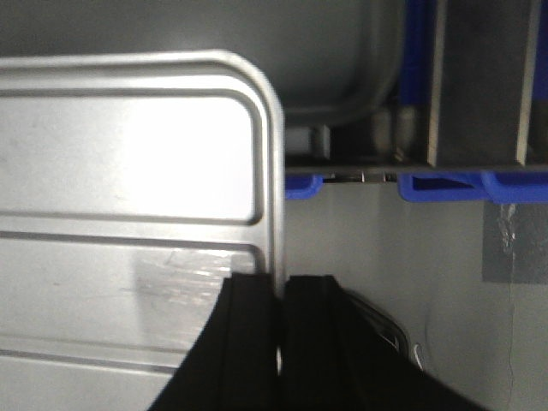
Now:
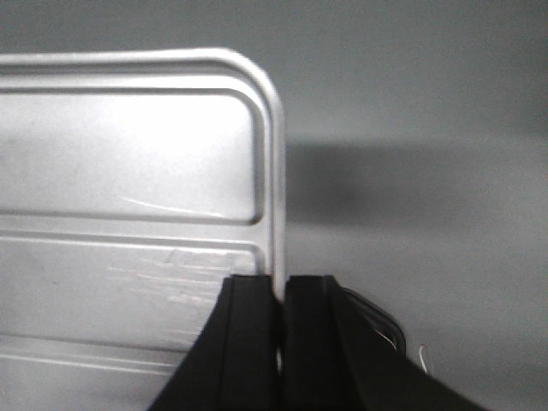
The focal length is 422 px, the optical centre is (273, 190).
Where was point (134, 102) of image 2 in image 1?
[136, 107]
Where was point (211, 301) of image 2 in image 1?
[211, 302]
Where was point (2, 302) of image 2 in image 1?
[5, 304]
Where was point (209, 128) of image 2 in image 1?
[209, 132]
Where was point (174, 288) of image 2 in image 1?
[174, 291]
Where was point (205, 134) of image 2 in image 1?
[206, 138]
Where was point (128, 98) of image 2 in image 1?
[129, 102]
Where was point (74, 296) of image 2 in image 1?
[76, 298]
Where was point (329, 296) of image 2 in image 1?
on the gripper
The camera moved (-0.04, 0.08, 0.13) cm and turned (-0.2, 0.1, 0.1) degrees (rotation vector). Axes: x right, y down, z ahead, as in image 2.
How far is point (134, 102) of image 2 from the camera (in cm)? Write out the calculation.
Match in image 1: (136, 107)
Lens distortion: small
Corrected for the turn = (136, 107) rotated by (0.2, -0.1, -0.1) degrees = (135, 106)
Shift in y = 106 - 102 = 4 px, too small to triangulate
Estimated depth ≈ 13.0 cm
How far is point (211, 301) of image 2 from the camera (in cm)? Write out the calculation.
Match in image 1: (211, 302)
Lens distortion: small
Corrected for the turn = (211, 302) rotated by (0.2, -0.1, -0.1) degrees = (210, 301)
Shift in x = 210 - 211 = -1 px, too small to triangulate
Estimated depth ≈ 13.9 cm
